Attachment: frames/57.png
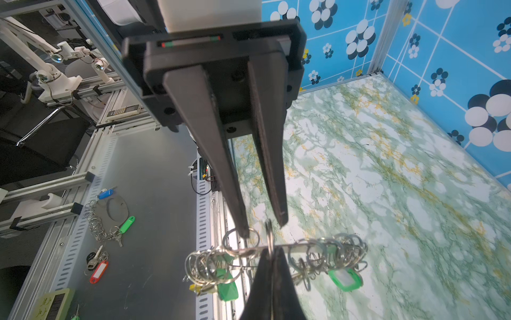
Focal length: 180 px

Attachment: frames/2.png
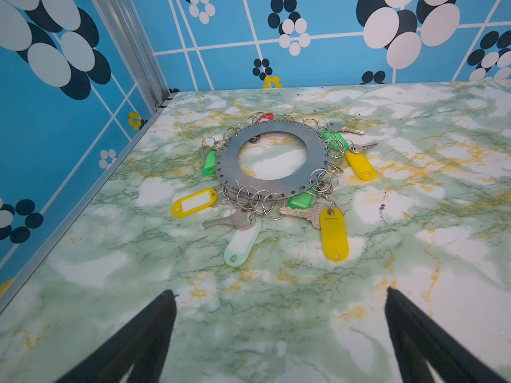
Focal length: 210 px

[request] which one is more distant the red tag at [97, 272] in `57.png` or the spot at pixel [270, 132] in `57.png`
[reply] The red tag at [97, 272] in `57.png` lies farther out.
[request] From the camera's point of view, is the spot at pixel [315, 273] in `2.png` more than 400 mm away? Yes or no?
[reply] no
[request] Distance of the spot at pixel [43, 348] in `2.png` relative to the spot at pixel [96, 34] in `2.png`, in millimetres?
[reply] Approximately 384 mm.
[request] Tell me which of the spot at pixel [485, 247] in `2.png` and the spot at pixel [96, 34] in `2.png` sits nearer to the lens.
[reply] The nearer one is the spot at pixel [485, 247] in `2.png`.
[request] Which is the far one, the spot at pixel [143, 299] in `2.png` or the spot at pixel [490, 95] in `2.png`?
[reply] the spot at pixel [490, 95] in `2.png`
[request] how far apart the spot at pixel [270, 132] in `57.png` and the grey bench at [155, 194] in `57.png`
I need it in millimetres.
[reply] Looks like 626 mm.
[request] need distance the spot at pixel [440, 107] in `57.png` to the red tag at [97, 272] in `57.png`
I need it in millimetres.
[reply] They're about 1140 mm apart.
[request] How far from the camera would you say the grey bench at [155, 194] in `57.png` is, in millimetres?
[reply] 576 mm from the camera.
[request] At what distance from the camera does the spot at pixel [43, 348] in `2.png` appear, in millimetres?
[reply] Estimated at 180 mm.
